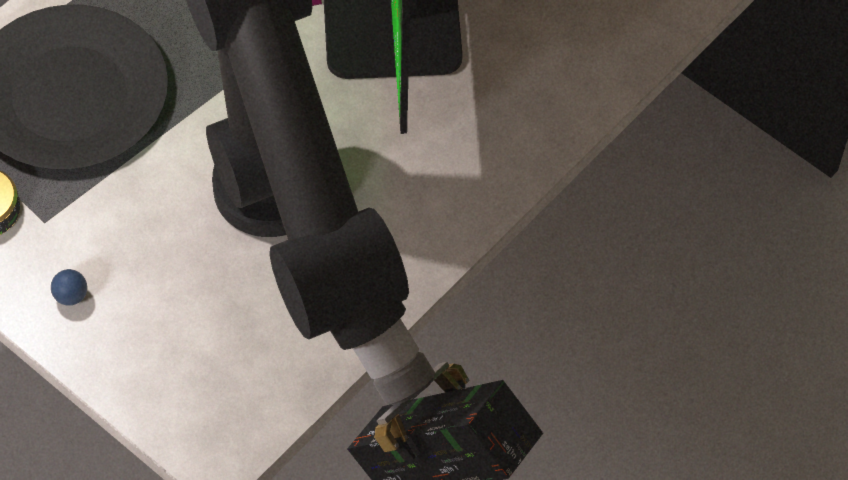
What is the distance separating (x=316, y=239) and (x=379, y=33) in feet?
1.97

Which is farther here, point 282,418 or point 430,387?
point 430,387

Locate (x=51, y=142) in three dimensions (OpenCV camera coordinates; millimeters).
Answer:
(-454, -119, 2945)

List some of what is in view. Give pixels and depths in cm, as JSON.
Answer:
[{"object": "box", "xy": [454, 437], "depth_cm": 248.8}]

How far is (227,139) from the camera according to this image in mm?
2791

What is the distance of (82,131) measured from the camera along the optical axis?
116.38 inches

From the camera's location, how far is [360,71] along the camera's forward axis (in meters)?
3.00

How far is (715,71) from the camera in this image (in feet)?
13.33

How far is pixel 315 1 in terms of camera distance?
306.6 cm

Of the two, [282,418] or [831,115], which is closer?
[282,418]

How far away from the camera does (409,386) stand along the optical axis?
2524 millimetres

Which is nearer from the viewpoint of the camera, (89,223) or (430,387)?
(89,223)

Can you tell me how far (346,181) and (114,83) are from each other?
560mm

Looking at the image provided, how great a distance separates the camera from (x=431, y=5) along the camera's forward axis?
305.6 centimetres

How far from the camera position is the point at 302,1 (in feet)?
8.54

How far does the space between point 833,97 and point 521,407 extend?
5.014 feet

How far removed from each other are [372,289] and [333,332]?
0.07 m

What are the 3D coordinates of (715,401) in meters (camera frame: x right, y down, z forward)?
(0.461, 0.255, 3.819)
